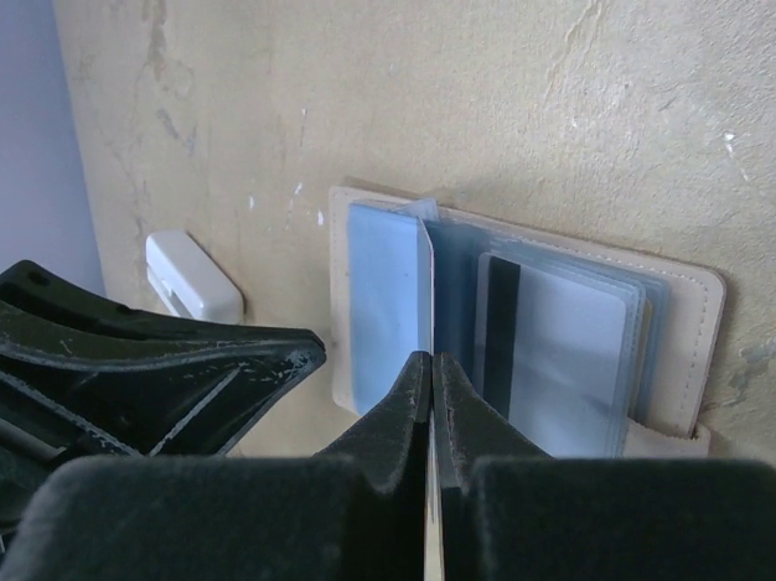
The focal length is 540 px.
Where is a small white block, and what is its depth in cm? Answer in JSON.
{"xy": [194, 280], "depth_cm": 33.3}
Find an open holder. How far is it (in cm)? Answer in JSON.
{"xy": [694, 310], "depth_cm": 13.2}
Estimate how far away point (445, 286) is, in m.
0.180
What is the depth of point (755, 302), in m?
0.122
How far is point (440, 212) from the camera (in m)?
0.186
